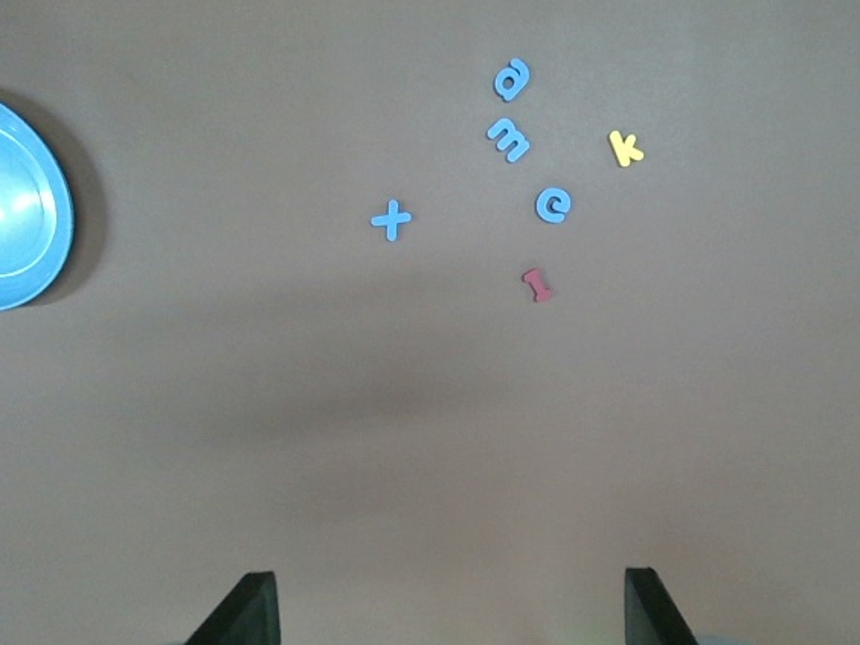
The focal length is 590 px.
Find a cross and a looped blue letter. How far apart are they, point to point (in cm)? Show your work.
Cross: at (394, 217), depth ~ 55.7 cm
Looped blue letter: at (516, 72), depth ~ 52.4 cm
Difference in the image plane ~ 16.7 cm
Depth difference = 55.7 - 52.4 = 3.3 cm
Distance = sqrt(difference in the image plane**2 + depth difference**2) = sqrt(16.7**2 + 3.3**2) = 17.0 cm
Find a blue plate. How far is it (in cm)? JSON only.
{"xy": [35, 197], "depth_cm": 53.5}
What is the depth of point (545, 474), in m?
0.635
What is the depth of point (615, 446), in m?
0.629
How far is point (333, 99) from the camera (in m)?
0.529
